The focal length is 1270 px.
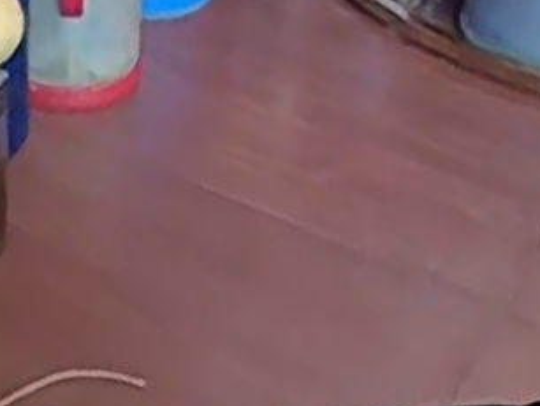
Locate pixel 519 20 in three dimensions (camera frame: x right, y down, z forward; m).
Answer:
(0.270, -0.199, 1.425)

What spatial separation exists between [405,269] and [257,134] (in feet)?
0.81

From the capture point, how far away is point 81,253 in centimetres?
117.1

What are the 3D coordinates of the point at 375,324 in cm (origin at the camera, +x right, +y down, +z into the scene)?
(9.2, 10.7, 114.3)

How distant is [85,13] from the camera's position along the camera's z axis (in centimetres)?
118.1

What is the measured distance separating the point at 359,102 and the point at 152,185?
9.76 inches

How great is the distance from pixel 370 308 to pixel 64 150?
0.35 m

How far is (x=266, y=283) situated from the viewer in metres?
1.17

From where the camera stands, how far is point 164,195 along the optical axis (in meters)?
1.25

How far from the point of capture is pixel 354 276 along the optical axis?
3.856 ft

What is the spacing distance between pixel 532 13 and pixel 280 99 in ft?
0.95

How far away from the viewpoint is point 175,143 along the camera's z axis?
131.6 centimetres

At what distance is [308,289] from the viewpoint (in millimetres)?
1166

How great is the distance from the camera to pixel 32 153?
125.2cm

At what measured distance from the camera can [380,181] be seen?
4.112 feet

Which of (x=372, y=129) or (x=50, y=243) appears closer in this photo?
(x=50, y=243)

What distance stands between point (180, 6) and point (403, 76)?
25.9cm

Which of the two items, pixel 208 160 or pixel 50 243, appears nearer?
pixel 50 243

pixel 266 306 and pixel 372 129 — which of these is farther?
pixel 372 129

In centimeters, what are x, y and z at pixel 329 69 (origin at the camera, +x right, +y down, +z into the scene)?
(6.4, -14.6, 140.1)

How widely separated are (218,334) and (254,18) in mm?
479
